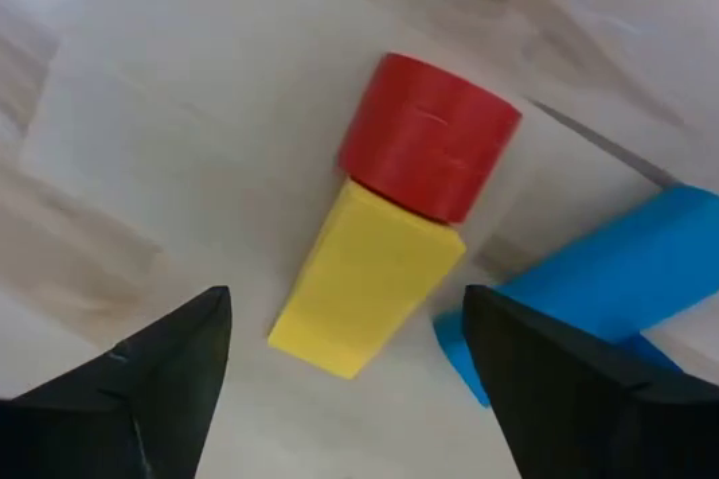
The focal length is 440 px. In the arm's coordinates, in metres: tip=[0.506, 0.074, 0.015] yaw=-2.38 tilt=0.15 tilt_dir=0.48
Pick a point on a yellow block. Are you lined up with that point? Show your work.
Yellow block: at (362, 280)
Going straight down, the gripper lands at: (360, 303)
Error right in the image: about 0.001 m
Error up in the image: about 0.006 m
Image right, in the arm's axes = (cos(yaw), sin(yaw)) = (cos(-2.38), sin(-2.38)) = (-0.724, -0.690)
Image up, in the arm's axes = (-sin(yaw), cos(yaw)) = (0.690, -0.724)
Move = error right * image right + error up * image up = 0.001 * (-0.724, -0.690) + 0.006 * (0.690, -0.724) = (0.003, -0.005) m
Goal = tip + move = (0.506, 0.074) + (0.003, -0.005) = (0.509, 0.069) m
Length of the move = sqrt(0.003^2 + (-0.005)^2) = 0.006 m
Lined up (within 0.02 m)? 0.006 < 0.02, so yes
